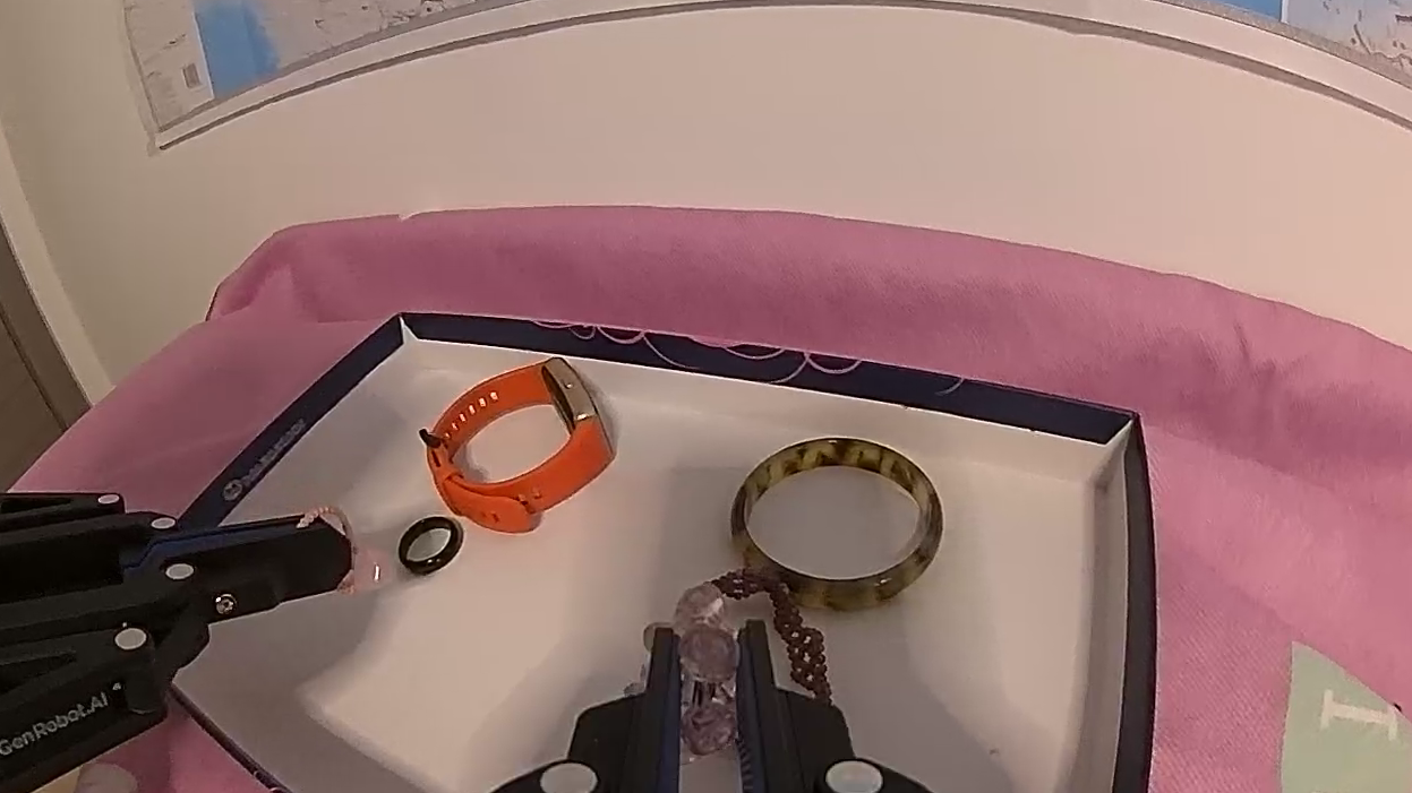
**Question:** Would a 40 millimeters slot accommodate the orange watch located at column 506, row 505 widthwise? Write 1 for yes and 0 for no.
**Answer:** 0

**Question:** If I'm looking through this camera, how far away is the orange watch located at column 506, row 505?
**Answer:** 214 millimeters

